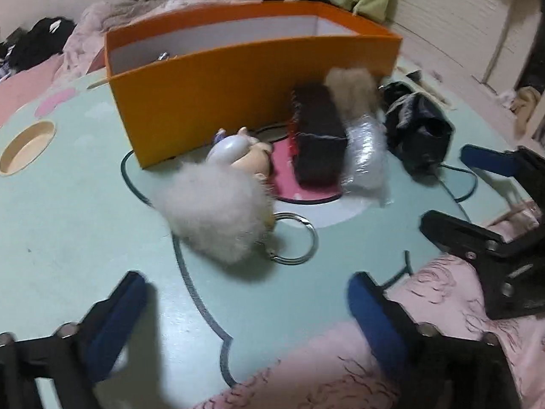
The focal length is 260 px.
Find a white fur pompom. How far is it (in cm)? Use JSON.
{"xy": [215, 207], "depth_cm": 9.2}
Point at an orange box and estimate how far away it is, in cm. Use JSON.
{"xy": [234, 66], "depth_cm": 12.9}
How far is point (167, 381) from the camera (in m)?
0.091
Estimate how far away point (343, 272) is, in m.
0.120
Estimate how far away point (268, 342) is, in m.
0.102
